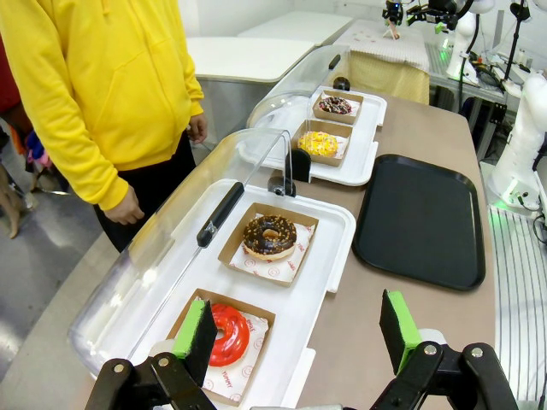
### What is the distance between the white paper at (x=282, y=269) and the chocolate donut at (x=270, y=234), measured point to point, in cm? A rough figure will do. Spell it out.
six centimetres

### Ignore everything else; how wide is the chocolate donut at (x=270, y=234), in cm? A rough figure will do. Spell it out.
nine centimetres

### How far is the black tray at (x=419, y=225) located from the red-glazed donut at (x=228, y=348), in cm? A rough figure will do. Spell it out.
forty-two centimetres

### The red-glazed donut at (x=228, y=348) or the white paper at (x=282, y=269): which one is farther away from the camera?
the white paper

